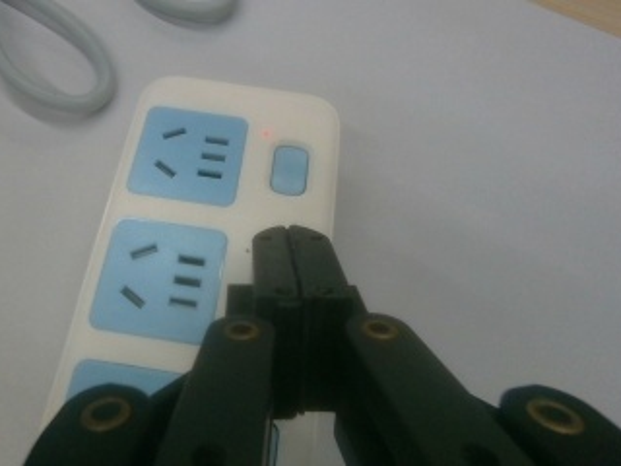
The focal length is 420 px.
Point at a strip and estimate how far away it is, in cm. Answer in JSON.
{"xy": [214, 241], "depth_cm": 12.6}
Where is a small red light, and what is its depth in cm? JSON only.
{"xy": [268, 134], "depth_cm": 14.2}
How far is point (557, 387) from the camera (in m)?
0.145
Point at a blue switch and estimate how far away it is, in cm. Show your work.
Location: (286, 169)
Edge pixels: (272, 170), (307, 170)
Size in the image = 307 - 272 = 35 px
Actual size ~ 1.1 cm
Depth = focal length * actual size / size in the image = 420 * 1.1 / 35 = 13.2 cm
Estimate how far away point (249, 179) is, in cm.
13.5
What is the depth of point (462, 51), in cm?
19.9
